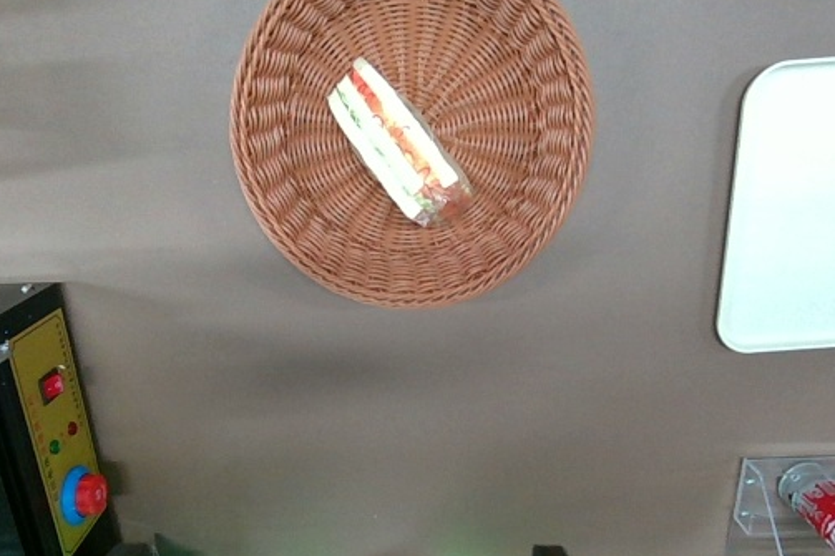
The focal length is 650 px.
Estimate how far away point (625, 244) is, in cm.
60.5
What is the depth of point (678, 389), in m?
0.660
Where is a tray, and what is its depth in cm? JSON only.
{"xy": [824, 209], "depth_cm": 58.7}
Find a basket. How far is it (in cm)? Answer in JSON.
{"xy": [306, 223], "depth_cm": 57.9}
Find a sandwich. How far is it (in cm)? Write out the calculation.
Position in the image: (399, 141)
Endpoints: (365, 164), (423, 121)
Size in pixels = sqrt((423 - 365)^2 + (164 - 121)^2) = 72 px
Physical size: about 5.3 cm
Distance from the camera = focal length * physical size / size in pixels = 650 * 5.3 / 72 = 47.8 cm
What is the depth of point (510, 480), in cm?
70.4
